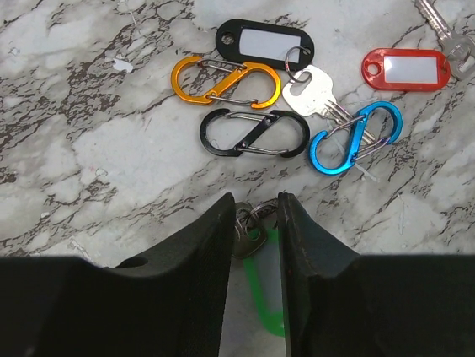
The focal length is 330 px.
Edge to edge, the red-tagged key @ column 408, row 70 spans 0.9 in.
The camera is separated from the silver key @ column 459, row 47 by 7.0 in.
